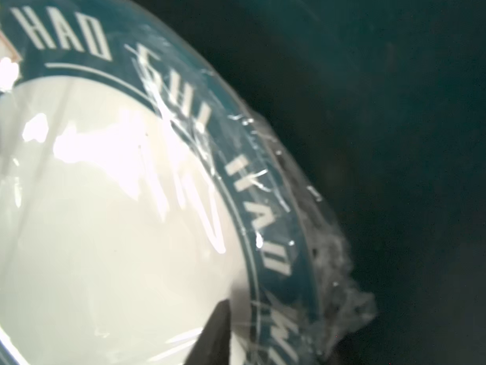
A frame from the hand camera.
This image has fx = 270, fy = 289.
Query: How far forward of the tool tip is the plastic wrap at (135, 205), along the tool axis, in centimeters?
Result: 1.7 centimetres.
Query: Relative to the hand, does the plastic wrap fall on the left or right?
Result: Left.
Query: I want to point straight at the plastic wrap. In my camera view, up or down?
Result: Up.
